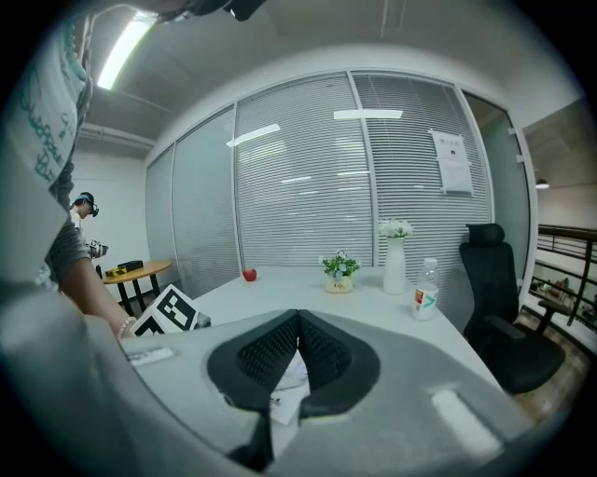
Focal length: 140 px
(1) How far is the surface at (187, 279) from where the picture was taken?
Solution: Around 1.535 m
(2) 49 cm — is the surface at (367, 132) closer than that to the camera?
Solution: No
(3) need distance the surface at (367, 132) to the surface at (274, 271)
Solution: Around 1.227 m
